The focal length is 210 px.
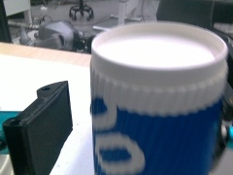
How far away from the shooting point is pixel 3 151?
8.1cm

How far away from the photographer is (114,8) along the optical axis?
12.083ft

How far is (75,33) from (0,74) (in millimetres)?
1627

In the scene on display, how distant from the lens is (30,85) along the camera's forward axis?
0.43 m

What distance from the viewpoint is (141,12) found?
3.36m

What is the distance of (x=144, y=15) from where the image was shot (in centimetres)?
331.6

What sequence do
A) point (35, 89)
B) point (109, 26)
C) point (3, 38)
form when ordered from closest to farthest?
point (35, 89) → point (3, 38) → point (109, 26)

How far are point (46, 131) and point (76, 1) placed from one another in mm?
3952

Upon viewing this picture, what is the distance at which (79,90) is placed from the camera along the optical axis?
429mm

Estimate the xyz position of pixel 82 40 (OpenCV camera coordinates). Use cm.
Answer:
(-31.4, -43.5, 199.0)

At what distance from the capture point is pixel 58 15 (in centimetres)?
309.4

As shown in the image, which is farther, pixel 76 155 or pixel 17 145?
pixel 76 155

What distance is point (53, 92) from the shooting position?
0.09 m

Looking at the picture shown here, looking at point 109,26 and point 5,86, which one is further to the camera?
point 109,26

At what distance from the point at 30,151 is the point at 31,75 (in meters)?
0.43

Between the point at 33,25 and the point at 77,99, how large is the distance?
7.976 ft

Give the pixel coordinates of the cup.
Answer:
[156,134]

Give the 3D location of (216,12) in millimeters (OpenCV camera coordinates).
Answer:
(74, -56, 150)
